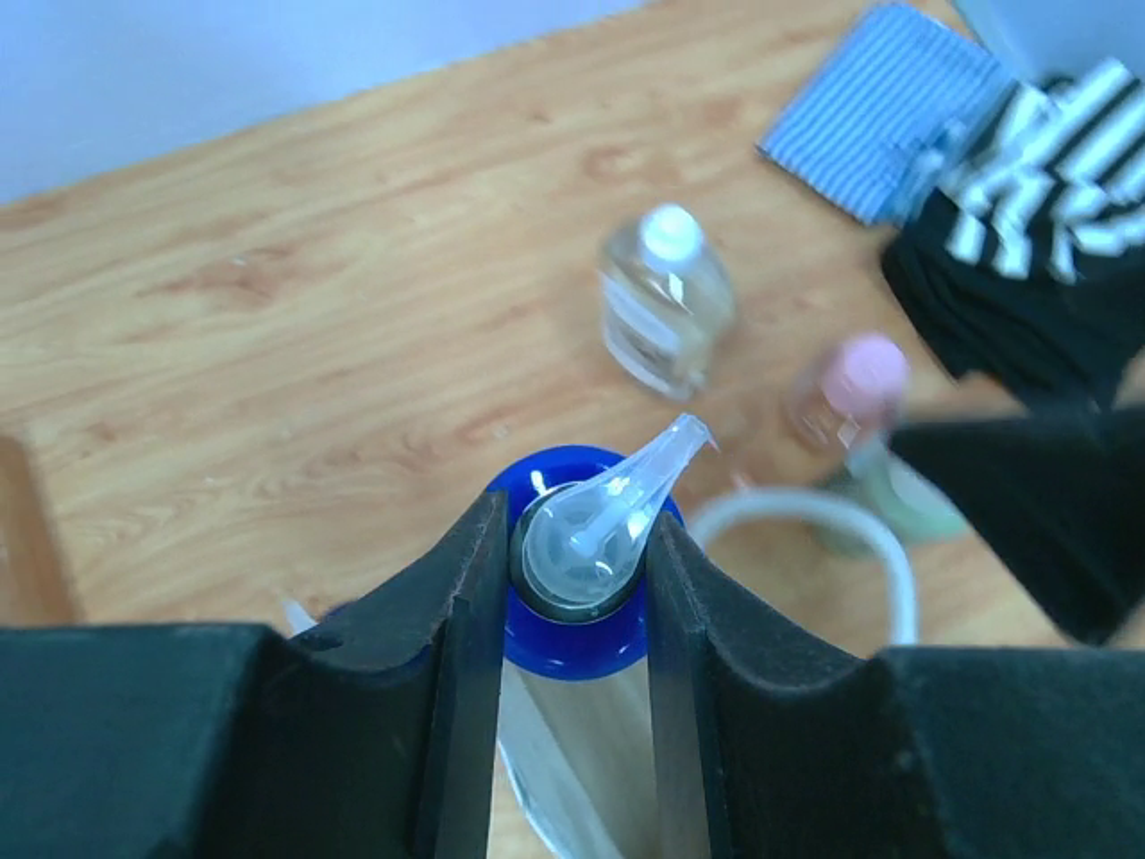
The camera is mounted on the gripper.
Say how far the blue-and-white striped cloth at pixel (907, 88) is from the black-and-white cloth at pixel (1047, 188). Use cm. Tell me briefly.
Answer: roughly 15.2 centimeters
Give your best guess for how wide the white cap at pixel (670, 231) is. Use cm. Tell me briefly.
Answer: I'd estimate 3.4 centimeters.
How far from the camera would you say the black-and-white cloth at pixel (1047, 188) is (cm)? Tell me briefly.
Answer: Its depth is about 50.7 centimeters.
